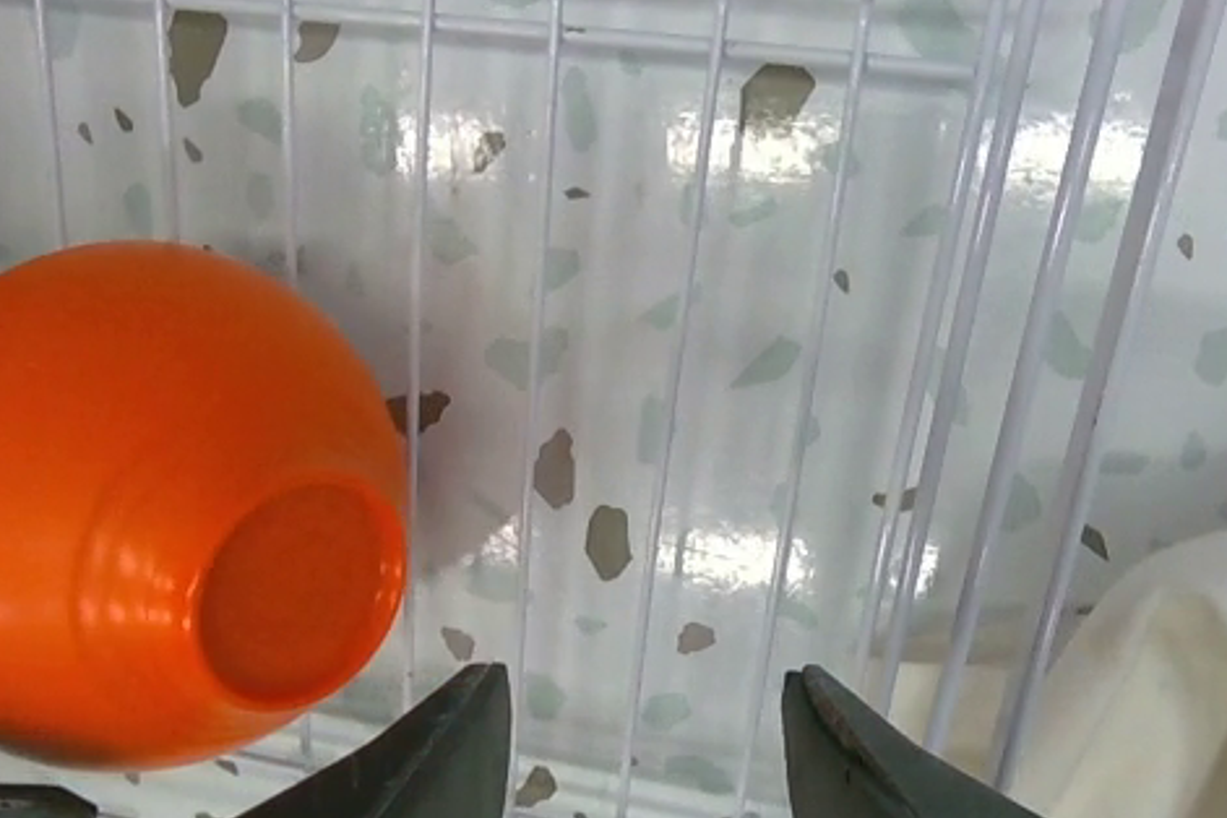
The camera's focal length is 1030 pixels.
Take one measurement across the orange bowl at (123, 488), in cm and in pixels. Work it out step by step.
Real size ~ 9.8 cm
Opposite edges: (121, 243), (121, 767)
Size in the image = 767 - 243 = 524 px
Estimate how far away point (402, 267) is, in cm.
25.4
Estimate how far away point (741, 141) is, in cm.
22.8
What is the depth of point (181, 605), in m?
0.170
